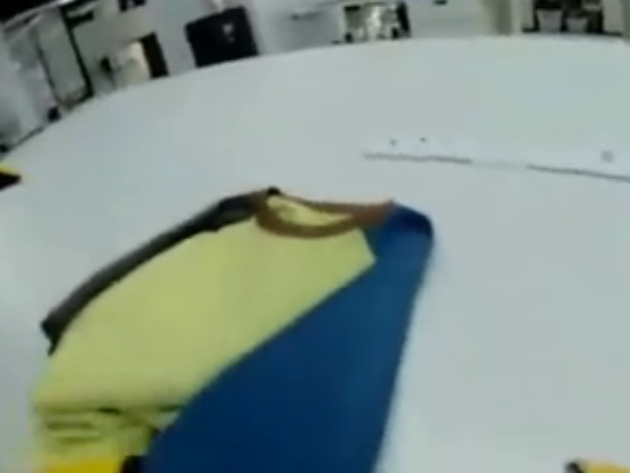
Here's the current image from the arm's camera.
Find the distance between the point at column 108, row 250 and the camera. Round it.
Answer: 46 centimetres, roughly.
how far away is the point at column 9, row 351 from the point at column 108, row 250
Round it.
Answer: 16 centimetres or so.
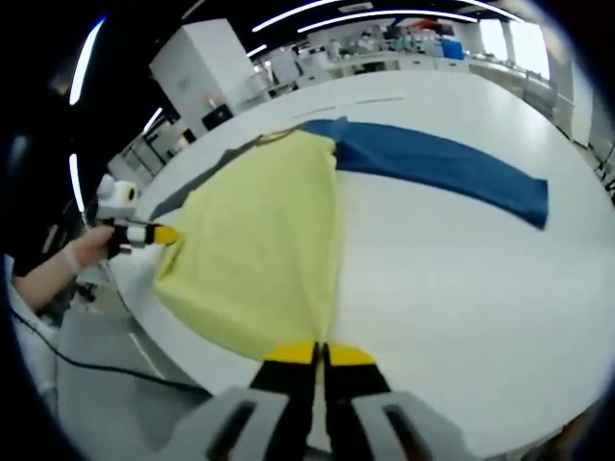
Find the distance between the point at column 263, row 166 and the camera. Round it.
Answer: 31 centimetres, roughly.
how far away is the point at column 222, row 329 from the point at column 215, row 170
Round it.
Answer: 41 centimetres or so.
